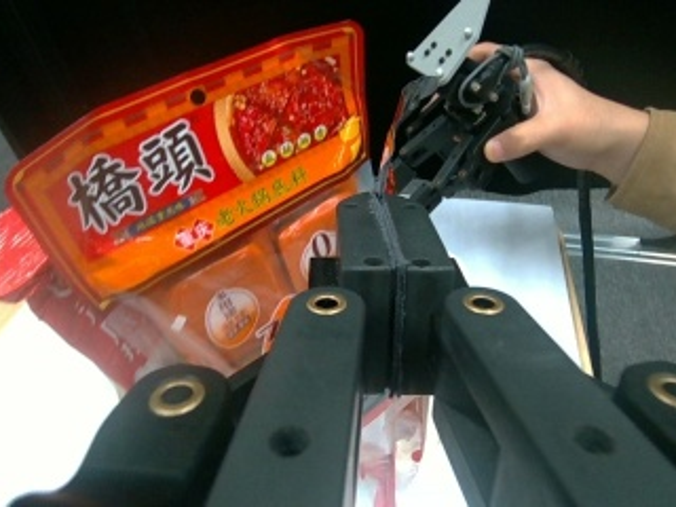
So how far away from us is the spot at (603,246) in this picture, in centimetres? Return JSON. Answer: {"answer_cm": 134.1}
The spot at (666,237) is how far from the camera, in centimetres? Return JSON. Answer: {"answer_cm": 134.7}
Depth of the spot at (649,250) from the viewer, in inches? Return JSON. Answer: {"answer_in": 52.0}
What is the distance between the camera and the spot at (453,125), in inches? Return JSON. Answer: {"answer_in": 14.1}
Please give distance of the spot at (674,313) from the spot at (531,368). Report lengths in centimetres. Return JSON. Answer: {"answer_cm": 140.7}
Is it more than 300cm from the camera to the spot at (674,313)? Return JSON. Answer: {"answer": false}
